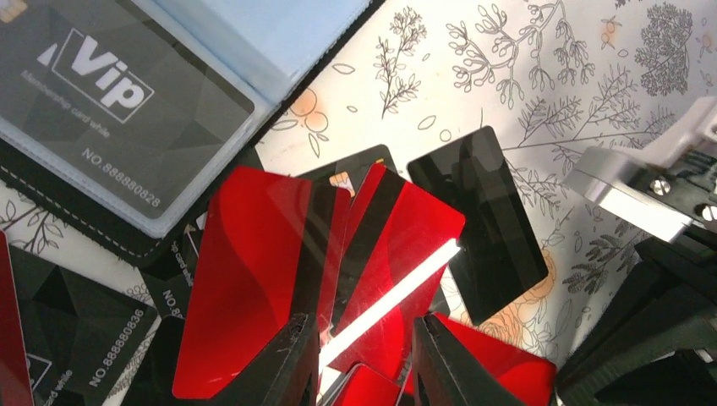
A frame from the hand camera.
Hit the black Vip card at [85, 323] from its right side, as seen in the image: would it move toward the picture's middle? -> no
Someone faces the lens and wants the black Vip card at [85, 323]. Starting from the red card at [272, 241], which way should they reach, their right or left? -> right
